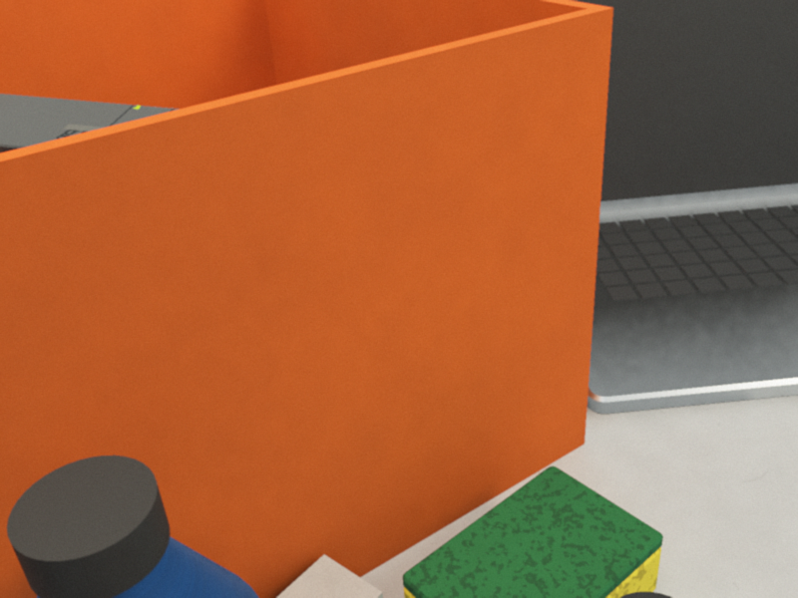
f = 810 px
Q1. Range to the spot at (764, 108)? Round it. Tell me briefly.
A1. Approximately 62 centimetres.

Q2. Estimate depth: the spot at (508, 62). Round it. Tell me briefly.
A2. Approximately 29 centimetres.

Q3. Report the depth value at the spot at (458, 383). Round it. Answer in a sentence.
A3. The depth is 35 centimetres.

